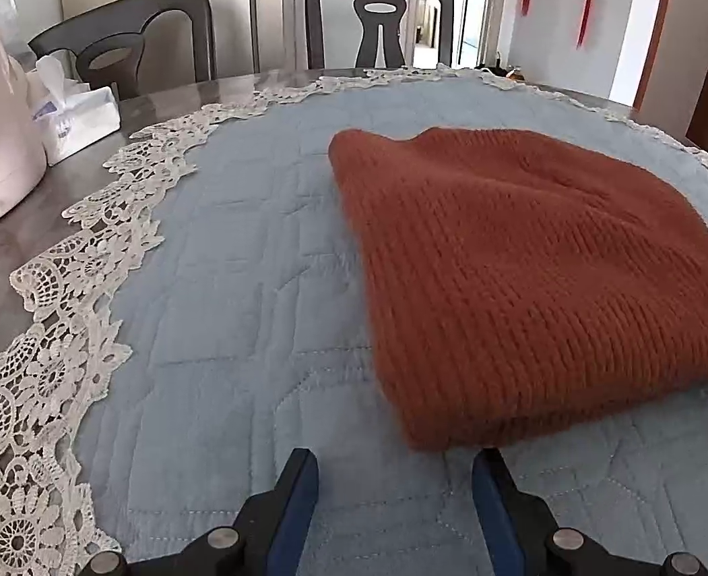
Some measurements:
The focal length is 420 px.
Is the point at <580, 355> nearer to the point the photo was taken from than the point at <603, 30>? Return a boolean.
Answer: True
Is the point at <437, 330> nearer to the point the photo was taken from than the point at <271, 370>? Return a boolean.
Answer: True
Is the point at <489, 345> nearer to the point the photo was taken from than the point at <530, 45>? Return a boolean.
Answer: True
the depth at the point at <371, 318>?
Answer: It's about 121 millimeters away.
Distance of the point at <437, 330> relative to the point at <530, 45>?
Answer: They're about 3453 millimeters apart.
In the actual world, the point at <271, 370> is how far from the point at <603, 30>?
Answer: About 2728 millimeters, straight-line.
